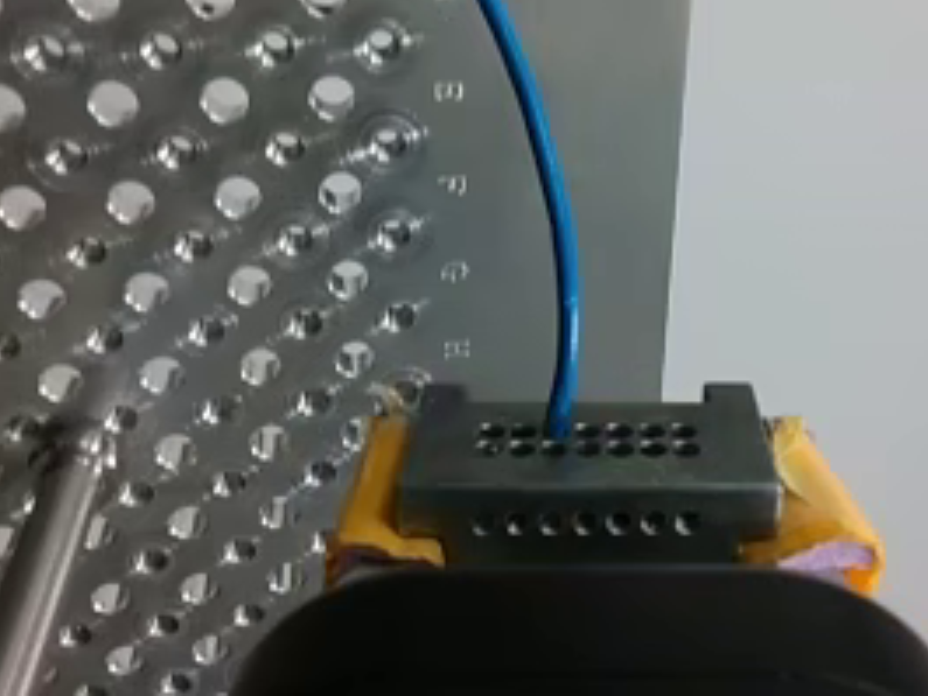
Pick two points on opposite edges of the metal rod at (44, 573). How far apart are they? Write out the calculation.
Physical size ≈ 1.1 cm
Endpoints: (10, 561), (66, 582)
Size in the image = √((66 − 10)² + (582 − 561)²) = 60 px
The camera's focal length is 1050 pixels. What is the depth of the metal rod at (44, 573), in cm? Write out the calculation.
Depth = focal length × physical size / size in the image = 1050 × 1.1 / 60 = 19.2 cm
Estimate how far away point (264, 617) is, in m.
0.261
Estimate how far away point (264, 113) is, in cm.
20.5
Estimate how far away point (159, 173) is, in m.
0.206
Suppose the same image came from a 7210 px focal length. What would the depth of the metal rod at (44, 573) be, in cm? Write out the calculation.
Depth = focal length × physical size / size in the image = 7210 × 1.1 / 60 = 132.2 cm
